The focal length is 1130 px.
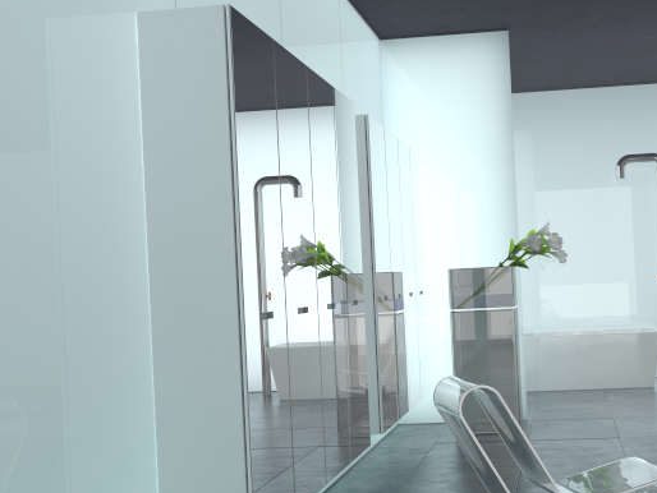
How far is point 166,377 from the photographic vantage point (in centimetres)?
469

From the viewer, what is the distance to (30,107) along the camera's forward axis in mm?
3779

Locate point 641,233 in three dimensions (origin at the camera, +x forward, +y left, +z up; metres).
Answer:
(14.27, -4.00, 0.17)

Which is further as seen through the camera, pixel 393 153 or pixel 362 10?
pixel 362 10

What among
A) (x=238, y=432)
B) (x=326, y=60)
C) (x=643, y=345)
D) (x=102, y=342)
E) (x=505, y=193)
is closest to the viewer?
(x=102, y=342)

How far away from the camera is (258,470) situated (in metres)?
4.71

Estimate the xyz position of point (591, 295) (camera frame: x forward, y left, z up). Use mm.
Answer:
(14383, -3383, -633)

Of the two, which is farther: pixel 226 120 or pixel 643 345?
pixel 643 345

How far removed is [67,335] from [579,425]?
7.13 metres

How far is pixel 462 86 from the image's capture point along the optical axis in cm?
1095

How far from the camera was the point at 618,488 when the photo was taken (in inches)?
227

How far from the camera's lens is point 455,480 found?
782 cm

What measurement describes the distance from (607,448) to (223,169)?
17.3 feet

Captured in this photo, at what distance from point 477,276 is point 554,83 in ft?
16.0

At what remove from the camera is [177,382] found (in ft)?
15.4

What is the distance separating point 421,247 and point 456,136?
1300 millimetres

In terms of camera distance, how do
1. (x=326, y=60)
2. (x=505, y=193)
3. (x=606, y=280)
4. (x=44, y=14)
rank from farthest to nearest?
(x=606, y=280), (x=505, y=193), (x=326, y=60), (x=44, y=14)

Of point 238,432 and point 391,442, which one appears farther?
point 391,442

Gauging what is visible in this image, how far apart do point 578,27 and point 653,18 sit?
0.72 m

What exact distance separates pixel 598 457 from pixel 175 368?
15.4 feet

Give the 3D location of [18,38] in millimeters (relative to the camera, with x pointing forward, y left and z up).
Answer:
(3729, 986, 663)

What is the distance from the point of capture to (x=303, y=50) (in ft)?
25.6

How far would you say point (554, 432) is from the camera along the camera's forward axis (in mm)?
9878
